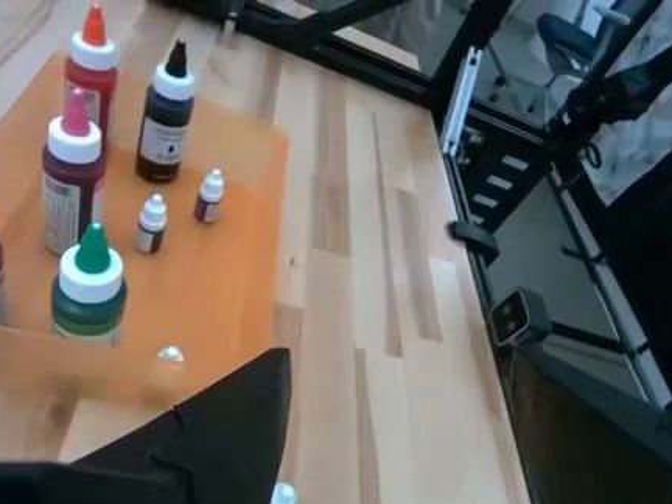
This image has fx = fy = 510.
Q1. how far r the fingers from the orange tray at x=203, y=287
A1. about 30.3 centimeters

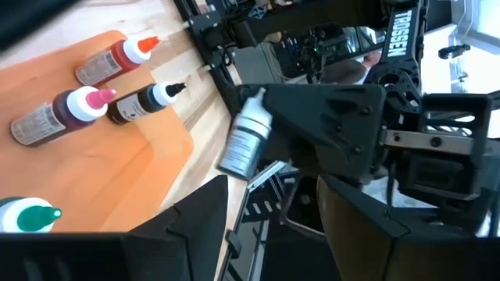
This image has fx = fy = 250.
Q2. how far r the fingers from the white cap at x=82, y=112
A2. about 18.8 centimeters

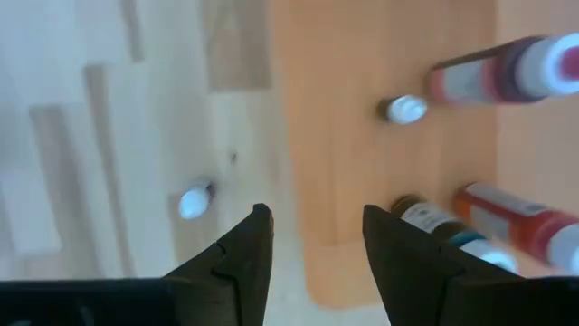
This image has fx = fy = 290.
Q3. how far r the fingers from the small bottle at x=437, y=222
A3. about 11.6 centimeters

